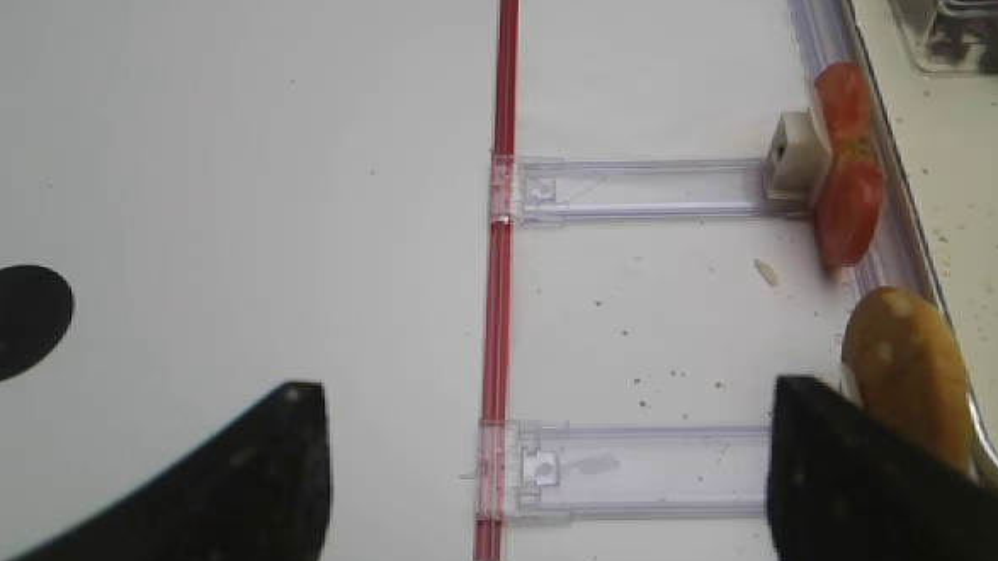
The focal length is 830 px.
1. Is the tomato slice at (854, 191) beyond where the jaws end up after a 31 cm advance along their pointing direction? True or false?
False
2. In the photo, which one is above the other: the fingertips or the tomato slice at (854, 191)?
The tomato slice at (854, 191)
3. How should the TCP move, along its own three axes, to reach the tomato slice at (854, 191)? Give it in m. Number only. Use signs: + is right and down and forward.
[0.13, 0.04, 0.23]
